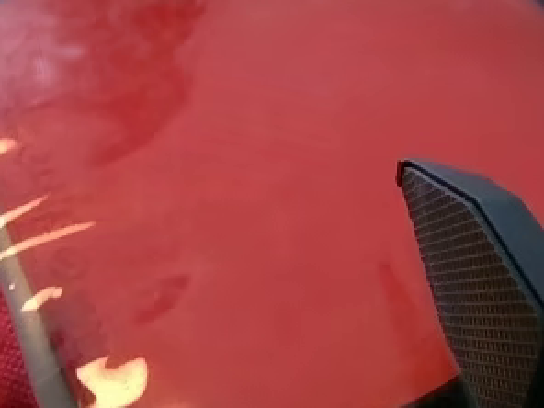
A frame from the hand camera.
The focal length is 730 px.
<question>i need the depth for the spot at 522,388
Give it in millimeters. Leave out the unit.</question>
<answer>94</answer>
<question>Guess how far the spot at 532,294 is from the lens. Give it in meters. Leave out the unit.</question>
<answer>0.09</answer>
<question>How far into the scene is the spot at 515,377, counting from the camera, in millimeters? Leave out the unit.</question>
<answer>96</answer>
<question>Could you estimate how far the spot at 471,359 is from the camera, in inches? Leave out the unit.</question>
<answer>4</answer>
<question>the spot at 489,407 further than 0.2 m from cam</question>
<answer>no</answer>
